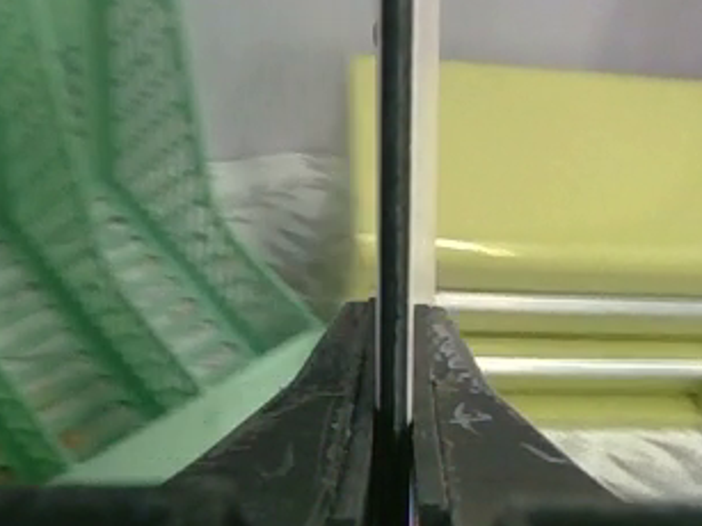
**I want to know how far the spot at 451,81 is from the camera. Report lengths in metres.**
0.586m.

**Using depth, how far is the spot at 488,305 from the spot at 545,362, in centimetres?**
7.3cm.

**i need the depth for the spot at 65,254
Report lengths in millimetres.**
653mm.

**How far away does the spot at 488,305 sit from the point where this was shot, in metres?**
0.568m.

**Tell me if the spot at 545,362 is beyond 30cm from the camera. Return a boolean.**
True

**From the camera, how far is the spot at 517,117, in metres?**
0.576m.

